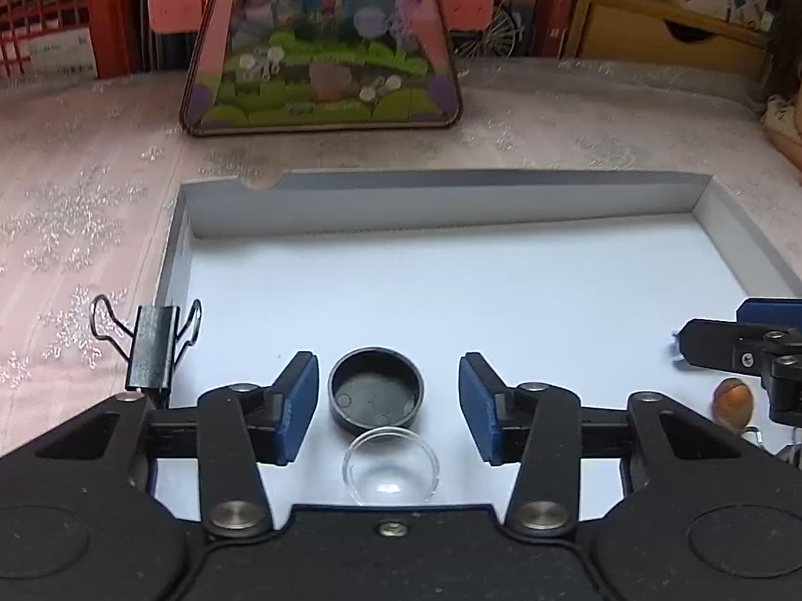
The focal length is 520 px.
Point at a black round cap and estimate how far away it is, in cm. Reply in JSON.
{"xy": [375, 389], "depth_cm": 18.1}
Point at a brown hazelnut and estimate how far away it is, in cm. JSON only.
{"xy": [733, 401], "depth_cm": 18.3}
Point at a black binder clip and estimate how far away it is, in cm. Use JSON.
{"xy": [151, 343], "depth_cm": 15.6}
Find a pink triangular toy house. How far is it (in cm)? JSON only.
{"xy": [319, 8], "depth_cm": 29.5}
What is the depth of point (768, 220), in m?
0.316
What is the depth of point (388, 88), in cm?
32.9
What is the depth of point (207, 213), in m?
0.231
